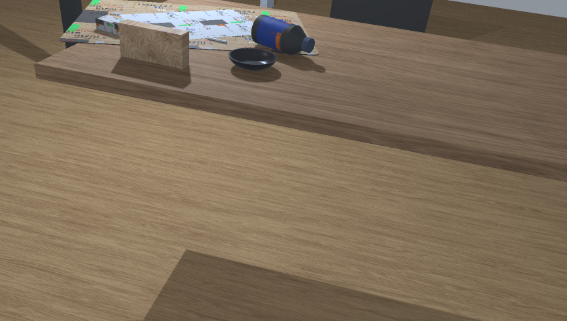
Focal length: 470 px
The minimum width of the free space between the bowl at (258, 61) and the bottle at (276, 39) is 4 centimetres.
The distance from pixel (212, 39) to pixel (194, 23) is 13 centimetres.
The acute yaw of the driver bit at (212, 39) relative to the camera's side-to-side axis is 20 degrees.
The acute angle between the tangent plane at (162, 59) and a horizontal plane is 90 degrees.
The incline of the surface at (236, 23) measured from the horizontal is 0 degrees.
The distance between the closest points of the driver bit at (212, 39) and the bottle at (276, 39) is 5 centimetres.
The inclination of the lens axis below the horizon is 31 degrees.
